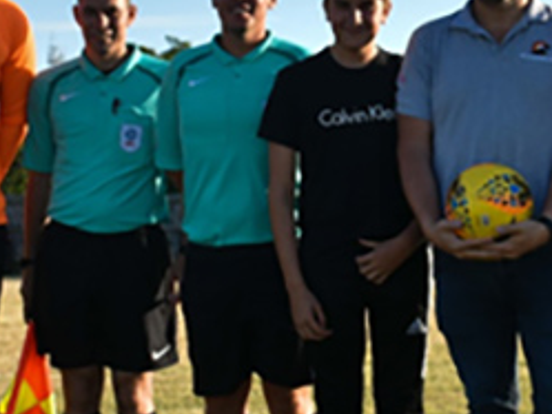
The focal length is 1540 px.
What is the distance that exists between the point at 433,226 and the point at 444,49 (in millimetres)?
586

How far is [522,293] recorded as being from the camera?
193 inches

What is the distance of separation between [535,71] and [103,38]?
1.86 m

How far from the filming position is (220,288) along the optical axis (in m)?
5.60

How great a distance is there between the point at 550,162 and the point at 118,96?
1845 mm

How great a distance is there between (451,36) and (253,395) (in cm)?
563

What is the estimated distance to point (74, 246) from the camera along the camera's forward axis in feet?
19.5

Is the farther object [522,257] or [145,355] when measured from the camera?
[145,355]

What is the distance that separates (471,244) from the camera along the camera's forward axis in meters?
4.74

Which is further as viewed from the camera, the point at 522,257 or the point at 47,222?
the point at 47,222

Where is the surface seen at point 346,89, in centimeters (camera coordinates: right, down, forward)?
(24, -39, 519)

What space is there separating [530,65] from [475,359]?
98 centimetres

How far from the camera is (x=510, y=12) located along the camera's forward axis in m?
4.96

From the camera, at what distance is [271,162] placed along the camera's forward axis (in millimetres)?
5314

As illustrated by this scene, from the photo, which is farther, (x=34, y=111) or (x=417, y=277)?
(x=34, y=111)

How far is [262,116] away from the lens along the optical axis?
5411 millimetres

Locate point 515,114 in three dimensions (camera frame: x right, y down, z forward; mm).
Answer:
(759, -297, 4867)

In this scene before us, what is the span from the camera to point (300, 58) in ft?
18.6

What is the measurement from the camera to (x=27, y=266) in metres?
6.21

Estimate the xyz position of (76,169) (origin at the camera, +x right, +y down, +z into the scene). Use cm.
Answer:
(-75, -14, 597)

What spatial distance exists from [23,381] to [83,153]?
1063mm
